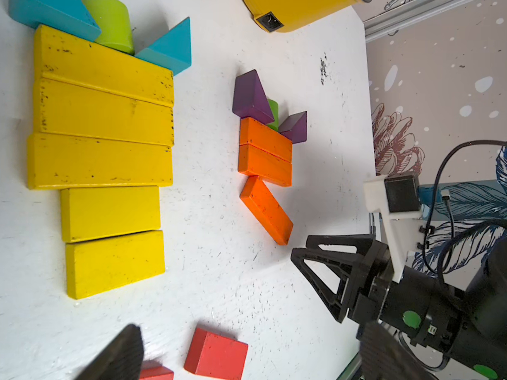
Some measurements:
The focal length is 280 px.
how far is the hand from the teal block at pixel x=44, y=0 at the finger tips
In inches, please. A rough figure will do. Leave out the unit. 7
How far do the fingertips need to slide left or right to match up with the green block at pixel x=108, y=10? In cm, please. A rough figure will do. left: 10
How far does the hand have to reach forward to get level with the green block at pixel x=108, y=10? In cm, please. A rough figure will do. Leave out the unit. 16
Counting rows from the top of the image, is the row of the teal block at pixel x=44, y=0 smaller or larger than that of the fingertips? smaller
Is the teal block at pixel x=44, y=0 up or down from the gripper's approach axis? up
